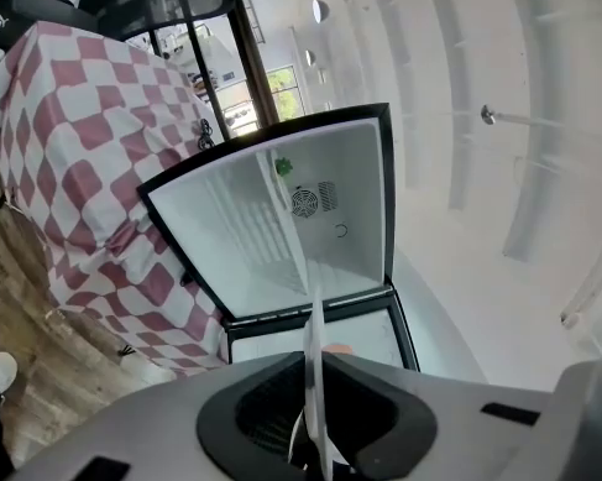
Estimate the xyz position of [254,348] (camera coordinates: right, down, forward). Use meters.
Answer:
(-0.115, 0.252, 0.393)

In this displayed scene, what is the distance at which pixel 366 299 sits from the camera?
41.6 centimetres

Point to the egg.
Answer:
[340,349]

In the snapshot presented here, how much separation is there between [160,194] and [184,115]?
0.42 m

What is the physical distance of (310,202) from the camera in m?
0.53

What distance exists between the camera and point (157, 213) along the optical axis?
325mm

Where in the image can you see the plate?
(314,382)

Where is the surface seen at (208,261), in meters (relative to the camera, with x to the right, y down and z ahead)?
(-0.226, 0.048, 0.429)

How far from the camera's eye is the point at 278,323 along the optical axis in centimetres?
42.8

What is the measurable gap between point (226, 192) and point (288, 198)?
182mm

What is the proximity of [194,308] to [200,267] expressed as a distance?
10.3cm

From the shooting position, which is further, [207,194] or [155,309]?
[207,194]

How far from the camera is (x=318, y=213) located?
0.56 metres

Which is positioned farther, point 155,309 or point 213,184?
point 213,184

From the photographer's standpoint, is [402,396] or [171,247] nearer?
[402,396]

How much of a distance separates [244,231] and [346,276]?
343mm

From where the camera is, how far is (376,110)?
0.25m

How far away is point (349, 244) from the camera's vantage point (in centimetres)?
59.8

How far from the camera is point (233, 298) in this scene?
0.48 metres
